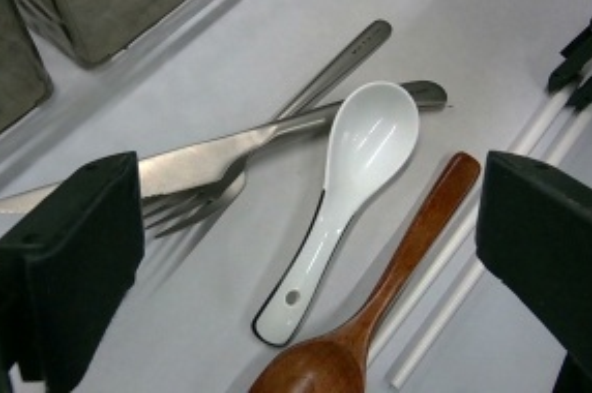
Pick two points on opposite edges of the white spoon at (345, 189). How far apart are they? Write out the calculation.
Real size ≈ 13.4 cm
Endpoints: (269, 343), (397, 87)
Size in pixels = √((397 − 269)² + (343 − 87)²) = 286 px
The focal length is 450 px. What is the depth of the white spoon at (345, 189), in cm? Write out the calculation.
Depth = focal length × real size ÷ size in pixels = 450 × 13.4 ÷ 286 = 21.1 cm
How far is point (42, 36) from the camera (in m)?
0.243
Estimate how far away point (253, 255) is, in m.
0.203
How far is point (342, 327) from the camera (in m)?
0.184
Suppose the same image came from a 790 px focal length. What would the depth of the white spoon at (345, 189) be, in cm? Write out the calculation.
Depth = focal length × real size ÷ size in pixels = 790 × 13.4 ÷ 286 = 37.0 cm
